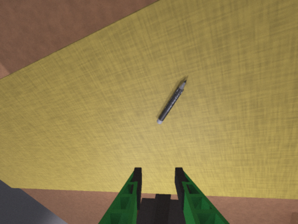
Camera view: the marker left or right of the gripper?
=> right
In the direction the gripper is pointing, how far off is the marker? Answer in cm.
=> 24
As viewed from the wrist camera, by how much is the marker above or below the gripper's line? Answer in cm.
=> up 2
